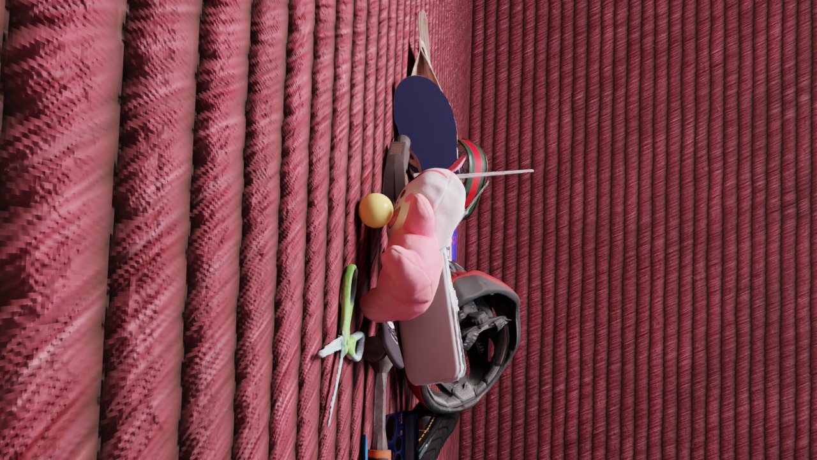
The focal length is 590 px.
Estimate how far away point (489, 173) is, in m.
0.884
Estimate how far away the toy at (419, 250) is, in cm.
70.9
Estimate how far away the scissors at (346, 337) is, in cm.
60.3
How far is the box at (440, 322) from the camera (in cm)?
79.7
